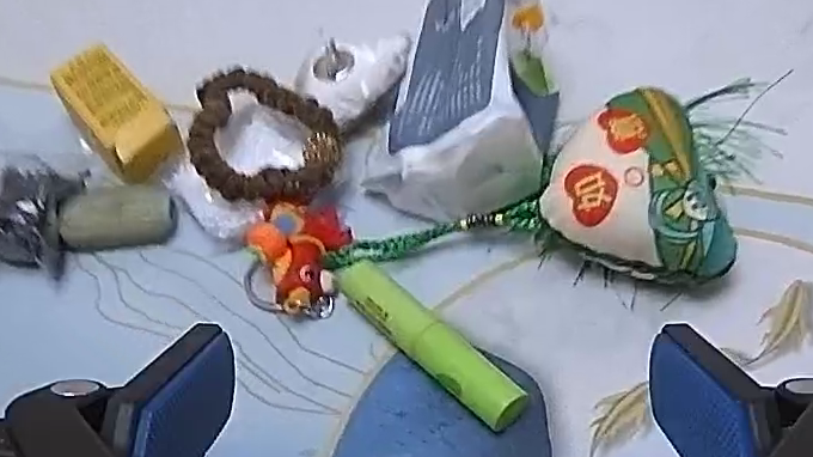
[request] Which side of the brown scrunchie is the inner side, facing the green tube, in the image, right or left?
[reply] right
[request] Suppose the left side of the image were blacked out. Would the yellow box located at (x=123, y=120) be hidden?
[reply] yes
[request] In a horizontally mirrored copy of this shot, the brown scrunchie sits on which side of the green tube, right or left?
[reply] right
